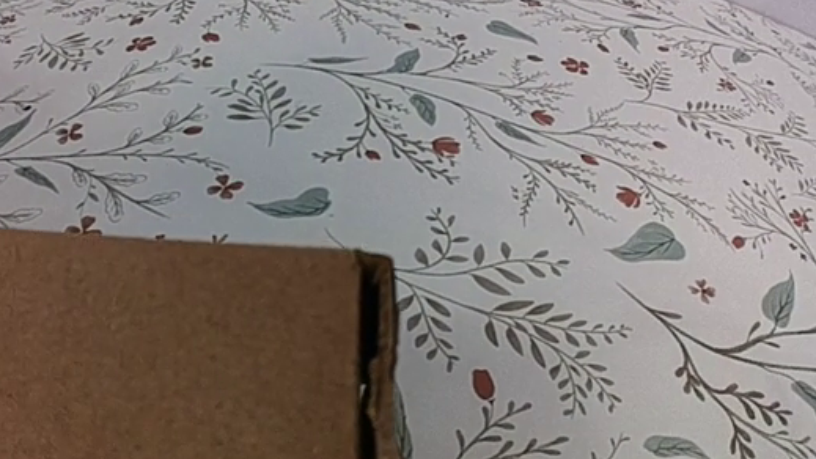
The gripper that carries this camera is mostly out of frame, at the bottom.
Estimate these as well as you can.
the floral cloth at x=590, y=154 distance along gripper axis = 0.133 meters
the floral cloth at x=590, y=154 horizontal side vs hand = Right
